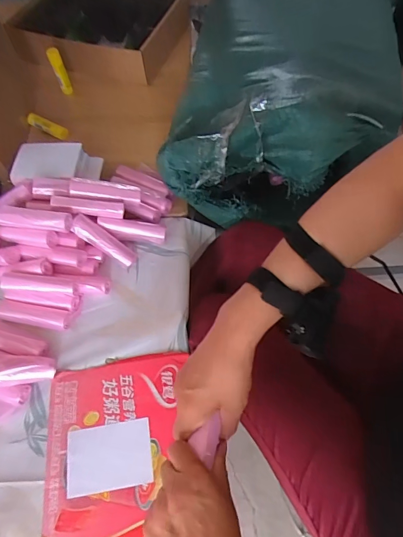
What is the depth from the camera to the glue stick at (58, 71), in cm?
85.1
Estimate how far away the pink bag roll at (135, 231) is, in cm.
65.6
